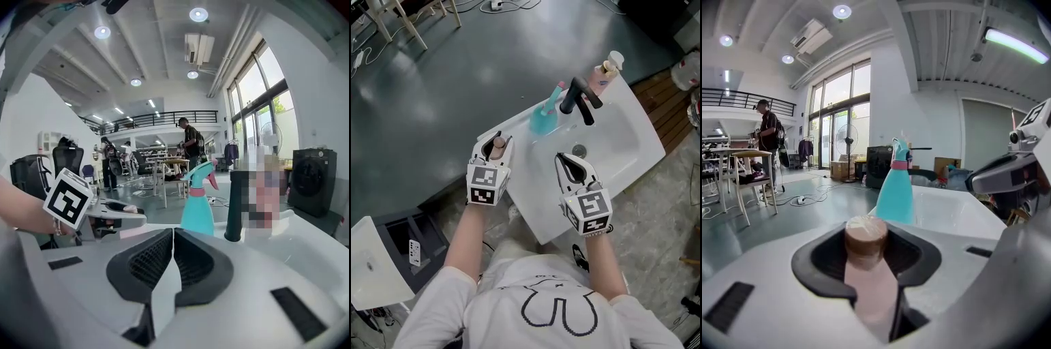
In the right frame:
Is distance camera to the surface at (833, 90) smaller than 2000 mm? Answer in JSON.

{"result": false}

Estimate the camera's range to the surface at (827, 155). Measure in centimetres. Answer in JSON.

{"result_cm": 414.0}

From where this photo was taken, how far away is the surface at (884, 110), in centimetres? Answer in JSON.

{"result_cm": 257.8}

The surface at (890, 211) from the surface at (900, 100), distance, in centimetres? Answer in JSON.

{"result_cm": 304.6}

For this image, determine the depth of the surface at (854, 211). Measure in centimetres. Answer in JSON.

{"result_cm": 125.4}

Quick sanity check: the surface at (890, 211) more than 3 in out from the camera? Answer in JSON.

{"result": true}

